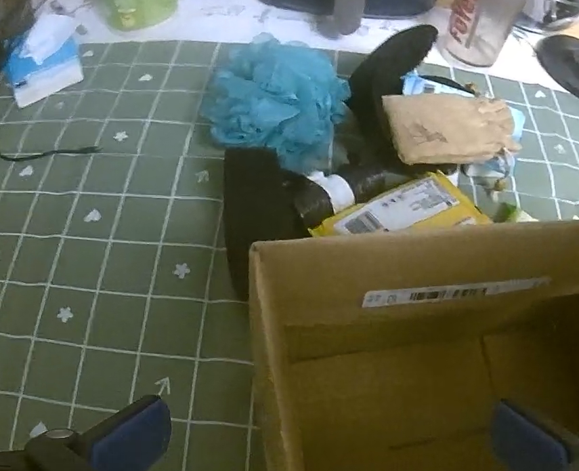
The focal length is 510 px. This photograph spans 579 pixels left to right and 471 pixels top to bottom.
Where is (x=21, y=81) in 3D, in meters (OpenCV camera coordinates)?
(-0.309, -0.182, 0.503)

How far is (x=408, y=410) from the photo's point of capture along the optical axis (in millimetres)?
353

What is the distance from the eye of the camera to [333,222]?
0.41 meters

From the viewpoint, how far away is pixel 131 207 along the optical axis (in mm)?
449

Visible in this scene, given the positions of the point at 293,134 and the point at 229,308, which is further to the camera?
the point at 293,134

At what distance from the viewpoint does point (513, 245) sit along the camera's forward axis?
0.865 ft

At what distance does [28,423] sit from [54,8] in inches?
23.11

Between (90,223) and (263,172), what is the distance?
172 mm

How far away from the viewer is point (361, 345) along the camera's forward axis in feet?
1.17

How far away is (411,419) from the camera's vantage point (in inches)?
13.75

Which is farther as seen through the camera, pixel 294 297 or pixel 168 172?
pixel 168 172

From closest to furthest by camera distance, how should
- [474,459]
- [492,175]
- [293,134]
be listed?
[474,459] → [293,134] → [492,175]

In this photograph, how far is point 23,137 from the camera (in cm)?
49.6

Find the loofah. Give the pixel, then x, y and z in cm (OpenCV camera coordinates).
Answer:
(277, 100), at (-1.2, -11.6, 42.2)

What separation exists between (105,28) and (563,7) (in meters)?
0.62

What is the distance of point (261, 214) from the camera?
0.38 metres

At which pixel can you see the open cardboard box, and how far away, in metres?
(479, 268), 0.276 metres

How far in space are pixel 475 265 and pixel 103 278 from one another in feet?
0.98

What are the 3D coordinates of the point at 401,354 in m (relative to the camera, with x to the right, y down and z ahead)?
(0.086, 0.092, 0.375)
